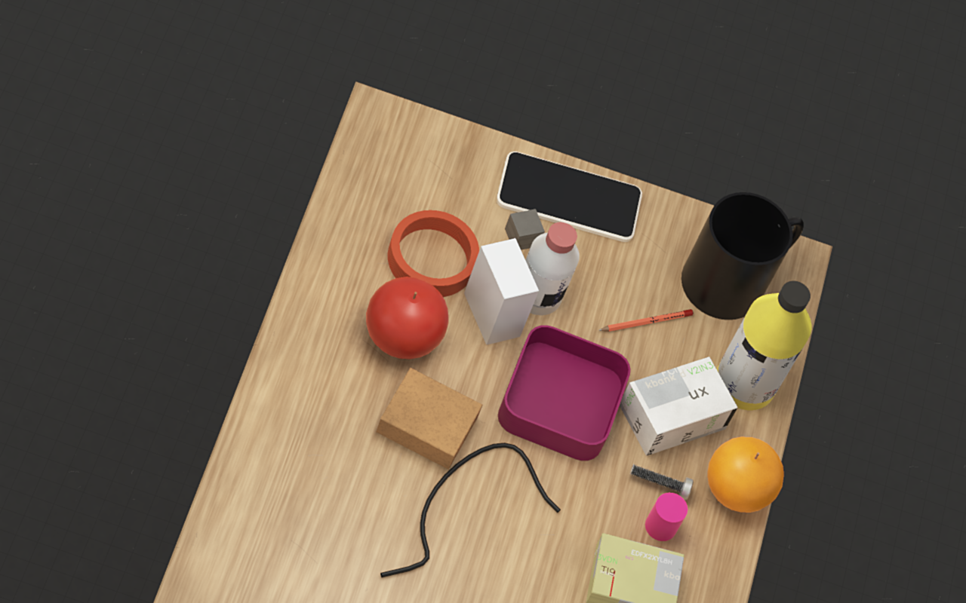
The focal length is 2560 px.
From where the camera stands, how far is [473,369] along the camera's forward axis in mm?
2634

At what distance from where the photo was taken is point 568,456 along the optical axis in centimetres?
260.1

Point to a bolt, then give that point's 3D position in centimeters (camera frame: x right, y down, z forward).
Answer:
(664, 480), at (18.3, 18.1, 259.1)

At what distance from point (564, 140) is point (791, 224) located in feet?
4.162

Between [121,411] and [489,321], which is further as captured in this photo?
[121,411]

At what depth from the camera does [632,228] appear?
9.043ft

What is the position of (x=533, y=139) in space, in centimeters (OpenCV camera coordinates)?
(7.7, -24.8, 392.4)

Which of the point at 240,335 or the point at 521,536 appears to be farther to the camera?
the point at 240,335

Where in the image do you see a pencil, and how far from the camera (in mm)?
(648,320), 2700 mm

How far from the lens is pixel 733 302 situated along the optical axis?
8.853ft

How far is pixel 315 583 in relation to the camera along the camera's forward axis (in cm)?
247.2

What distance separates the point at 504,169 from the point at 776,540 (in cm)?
107.4

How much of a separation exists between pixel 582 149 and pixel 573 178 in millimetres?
1163

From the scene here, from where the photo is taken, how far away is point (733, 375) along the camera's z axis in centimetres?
263.8

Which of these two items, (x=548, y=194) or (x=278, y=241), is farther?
(x=278, y=241)

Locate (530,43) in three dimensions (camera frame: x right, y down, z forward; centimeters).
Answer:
(7.5, -40.6, 402.2)

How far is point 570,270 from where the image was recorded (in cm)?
262.2

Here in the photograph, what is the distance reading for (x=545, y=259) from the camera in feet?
8.567

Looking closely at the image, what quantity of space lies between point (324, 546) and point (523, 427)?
0.795 feet
